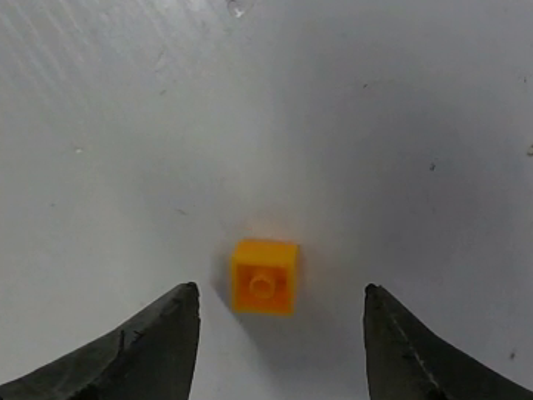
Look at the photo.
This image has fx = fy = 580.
<question>Give the distance from the end effector fingertips to the orange lego. No need to be exact.</question>
<answer>1 centimeter</answer>
